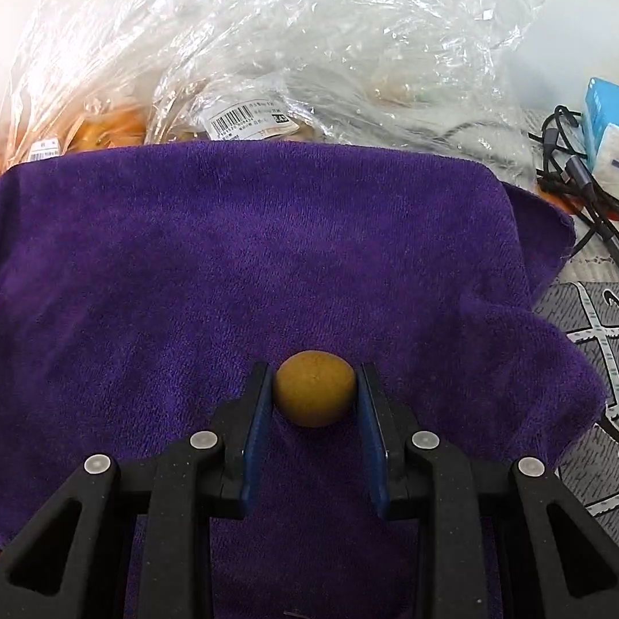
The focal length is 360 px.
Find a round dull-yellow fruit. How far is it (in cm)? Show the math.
Pixel: (315, 383)
Edge pixels: (314, 350), (314, 427)
Size in pixels = 427 - 350 = 77 px
Actual size: about 2.5 cm
Distance = focal length * actual size / size in pixels = 360 * 2.5 / 77 = 11.7 cm
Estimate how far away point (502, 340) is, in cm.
10.5
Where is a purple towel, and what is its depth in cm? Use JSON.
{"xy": [139, 277], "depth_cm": 16.2}
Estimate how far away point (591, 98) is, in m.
0.223
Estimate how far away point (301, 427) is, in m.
0.118
